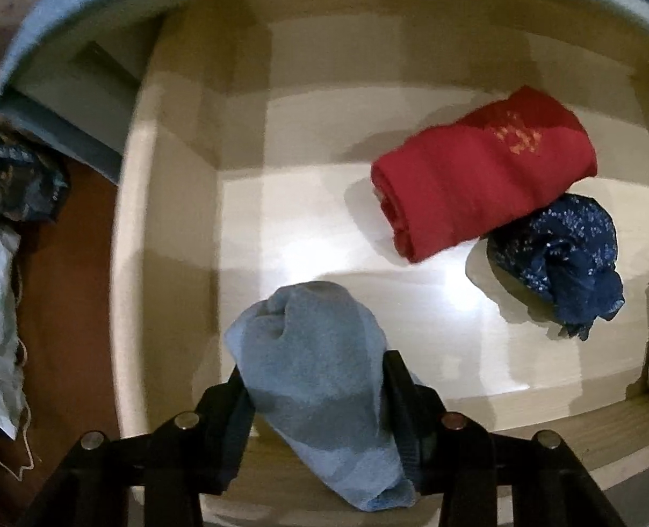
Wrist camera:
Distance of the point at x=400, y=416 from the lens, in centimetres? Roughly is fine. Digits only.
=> 9
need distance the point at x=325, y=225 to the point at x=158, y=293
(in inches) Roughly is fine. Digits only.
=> 4
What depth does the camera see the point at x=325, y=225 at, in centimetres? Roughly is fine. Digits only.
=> 18
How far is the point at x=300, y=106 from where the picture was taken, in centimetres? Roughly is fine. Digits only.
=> 19
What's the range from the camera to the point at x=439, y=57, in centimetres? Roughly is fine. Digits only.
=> 18
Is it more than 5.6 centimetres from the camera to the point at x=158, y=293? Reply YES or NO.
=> YES.
